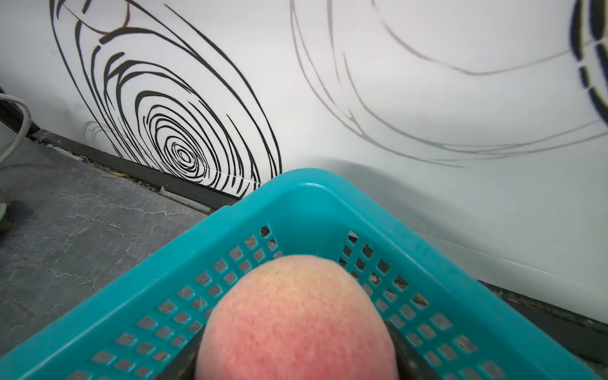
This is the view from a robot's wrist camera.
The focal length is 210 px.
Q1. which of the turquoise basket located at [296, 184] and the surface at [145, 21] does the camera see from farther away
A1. The surface at [145, 21] is the more distant one.

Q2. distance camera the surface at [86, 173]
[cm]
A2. 31.9 cm, roughly.

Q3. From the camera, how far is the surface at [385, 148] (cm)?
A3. About 17.2 cm.

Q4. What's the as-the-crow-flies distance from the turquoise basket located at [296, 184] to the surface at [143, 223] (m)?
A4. Straight line: 0.227 m.

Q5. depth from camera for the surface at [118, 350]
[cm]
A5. It's 10.6 cm away.

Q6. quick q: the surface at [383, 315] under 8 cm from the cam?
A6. No.

